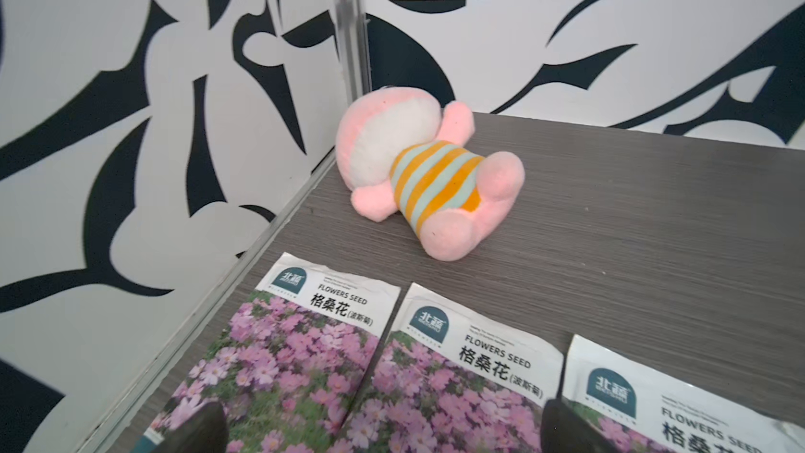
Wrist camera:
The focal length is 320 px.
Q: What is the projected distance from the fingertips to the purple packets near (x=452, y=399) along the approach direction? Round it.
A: about 0.07 m
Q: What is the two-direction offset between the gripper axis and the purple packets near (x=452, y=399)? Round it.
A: right 0.05 m, down 0.08 m
